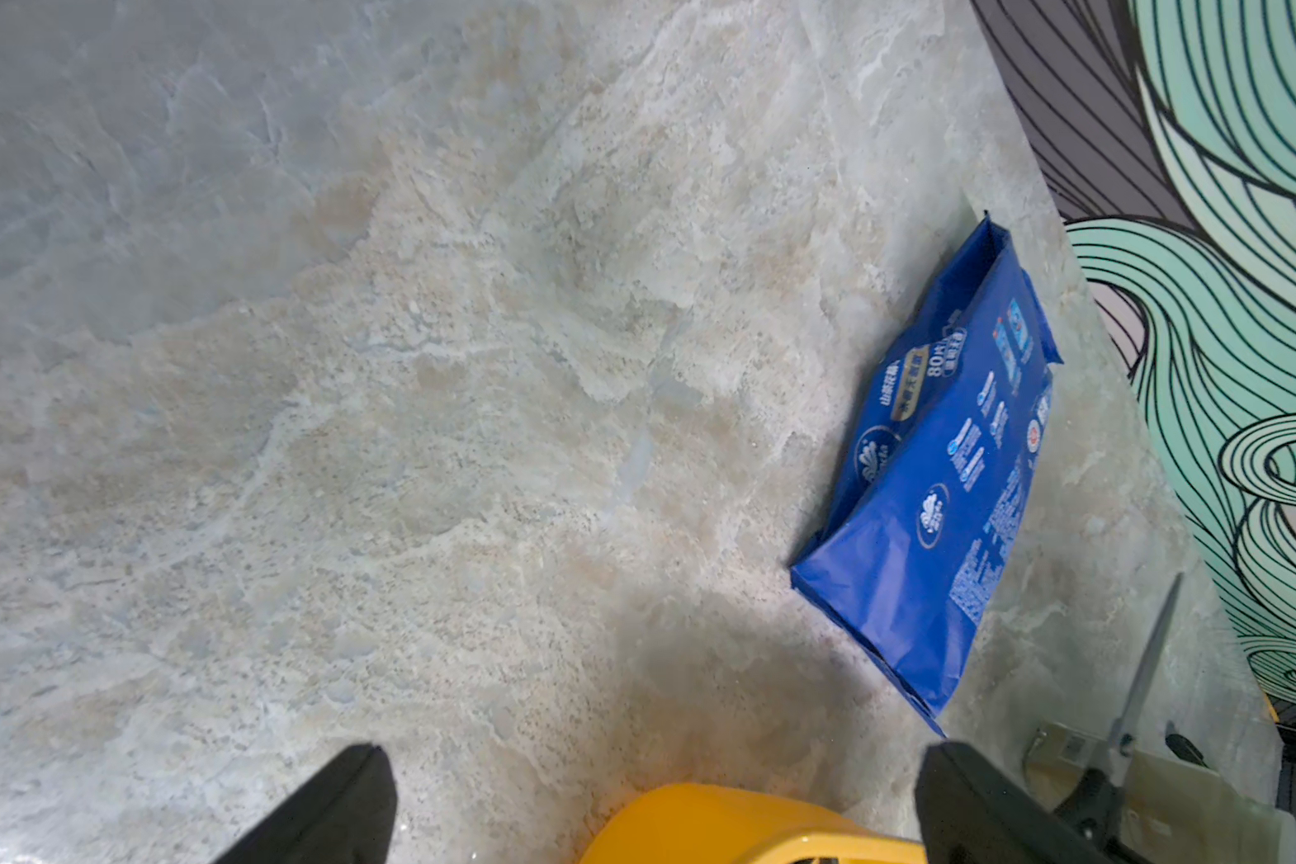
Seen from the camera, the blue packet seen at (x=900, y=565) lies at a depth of 24 cm.
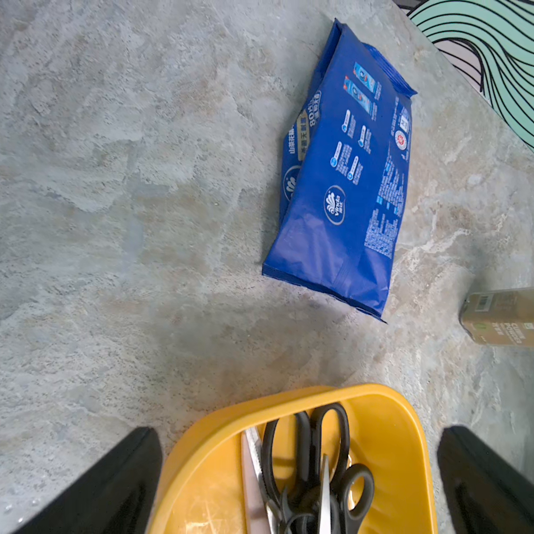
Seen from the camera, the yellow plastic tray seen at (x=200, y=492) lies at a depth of 18 cm.
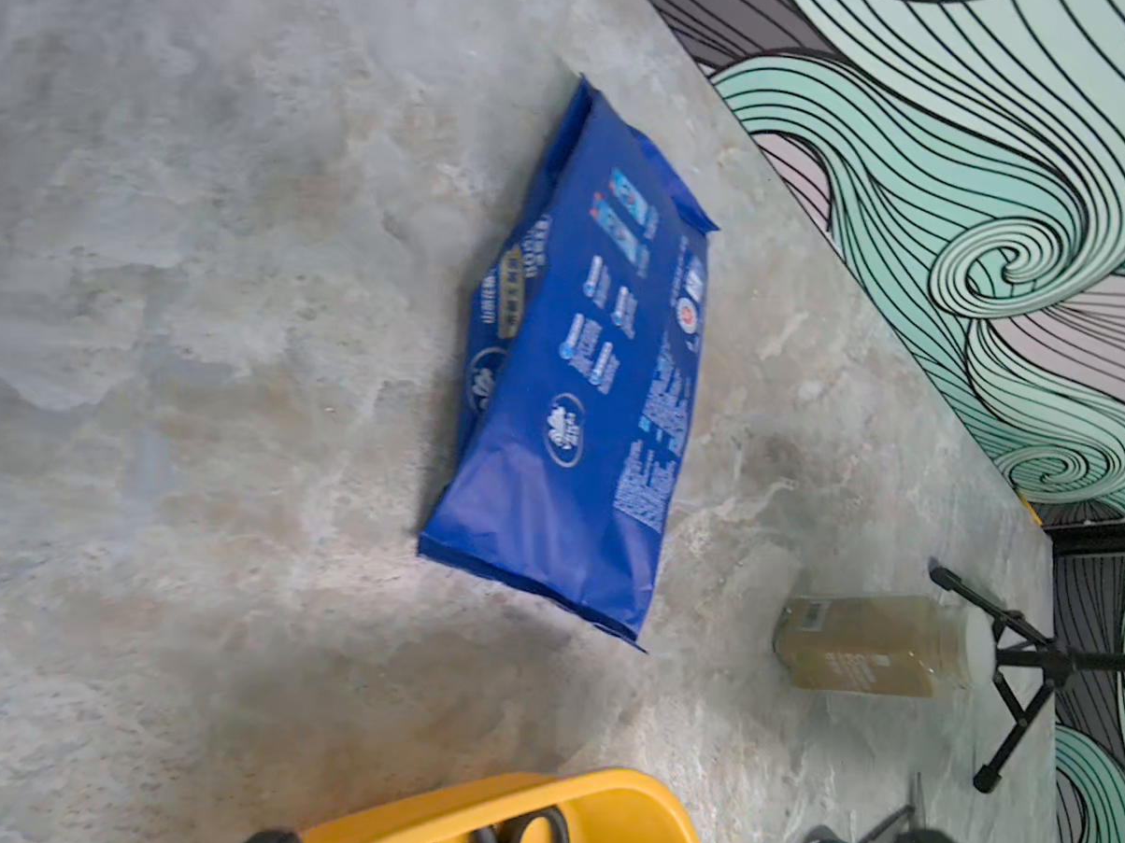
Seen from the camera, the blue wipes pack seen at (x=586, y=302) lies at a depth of 26 cm.
